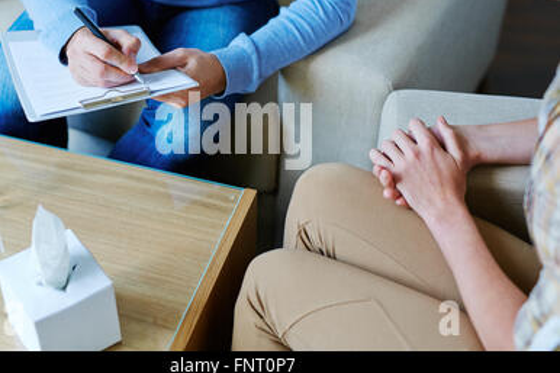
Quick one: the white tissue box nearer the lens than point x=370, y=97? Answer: Yes
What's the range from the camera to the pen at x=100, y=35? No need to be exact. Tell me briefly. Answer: About 1.6 meters from the camera.
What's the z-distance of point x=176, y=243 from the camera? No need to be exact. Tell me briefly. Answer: It's 1.4 meters away.
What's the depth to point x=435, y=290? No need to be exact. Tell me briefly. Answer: Around 1.3 meters.
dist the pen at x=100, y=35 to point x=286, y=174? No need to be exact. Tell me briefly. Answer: Around 0.5 meters.
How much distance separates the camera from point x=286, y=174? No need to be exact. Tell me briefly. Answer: 1.8 meters from the camera.
